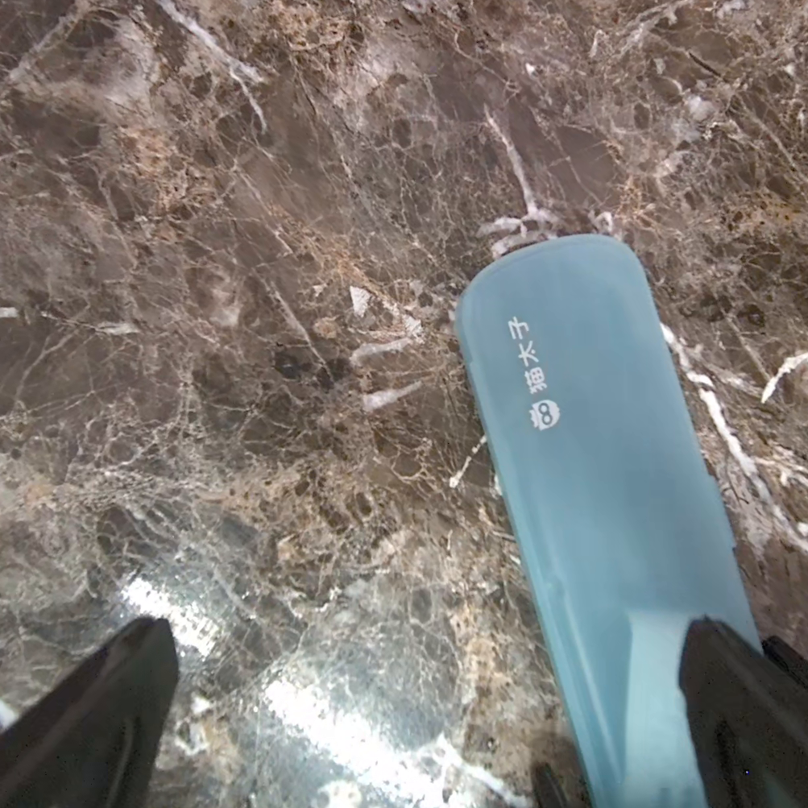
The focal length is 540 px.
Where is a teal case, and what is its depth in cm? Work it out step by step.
Position in the image: (617, 515)
Edge pixels: (523, 563), (723, 505)
Span in the image = √((723 - 523)² + (563 - 505)²) = 208 px
Actual span ≈ 7.9 cm
Depth = focal length · actual span / span in the image = 540 · 7.9 / 208 = 20.5 cm
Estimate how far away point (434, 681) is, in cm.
19.4
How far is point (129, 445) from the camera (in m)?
0.188
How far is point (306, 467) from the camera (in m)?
0.196
